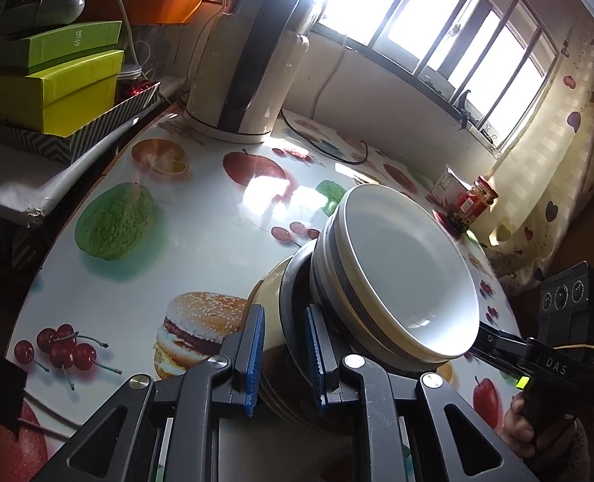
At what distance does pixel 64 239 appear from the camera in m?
0.146

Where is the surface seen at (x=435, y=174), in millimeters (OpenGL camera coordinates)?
(429, 205, -697)

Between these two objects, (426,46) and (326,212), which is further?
(426,46)

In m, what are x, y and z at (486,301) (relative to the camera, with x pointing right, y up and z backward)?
(0.355, -0.110, -0.377)

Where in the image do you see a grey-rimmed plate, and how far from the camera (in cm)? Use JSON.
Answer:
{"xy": [291, 301], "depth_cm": 12.7}

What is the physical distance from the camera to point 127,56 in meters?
0.272

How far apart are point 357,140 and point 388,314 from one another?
58.7 centimetres

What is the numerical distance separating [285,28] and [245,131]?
0.156m

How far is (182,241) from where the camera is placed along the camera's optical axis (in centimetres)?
20.1

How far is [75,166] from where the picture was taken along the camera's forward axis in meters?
0.196

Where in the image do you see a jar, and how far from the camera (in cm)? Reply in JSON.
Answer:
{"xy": [475, 204], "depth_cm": 46.6}

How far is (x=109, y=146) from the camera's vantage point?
10.02 inches

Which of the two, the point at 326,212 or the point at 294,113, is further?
the point at 294,113

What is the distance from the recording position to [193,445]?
1.65 inches

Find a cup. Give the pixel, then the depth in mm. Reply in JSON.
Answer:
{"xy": [448, 183], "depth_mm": 541}

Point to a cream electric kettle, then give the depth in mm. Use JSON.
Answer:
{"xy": [251, 62], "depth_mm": 209}

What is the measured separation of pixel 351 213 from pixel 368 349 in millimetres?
75

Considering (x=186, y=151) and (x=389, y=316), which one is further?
(x=186, y=151)

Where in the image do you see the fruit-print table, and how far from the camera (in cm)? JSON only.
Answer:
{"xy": [200, 234], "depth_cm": 21.4}

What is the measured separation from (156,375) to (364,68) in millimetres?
662

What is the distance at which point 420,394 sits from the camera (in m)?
0.061

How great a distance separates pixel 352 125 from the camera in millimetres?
598
